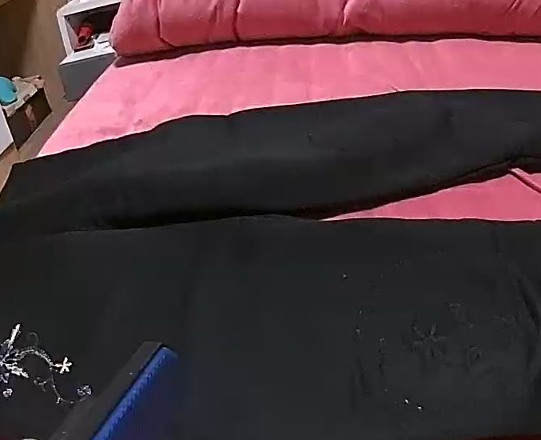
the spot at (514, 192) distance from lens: 15.2 inches.
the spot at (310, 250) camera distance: 14.7 inches.
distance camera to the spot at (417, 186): 15.9 inches.
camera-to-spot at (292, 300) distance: 13.5 inches.
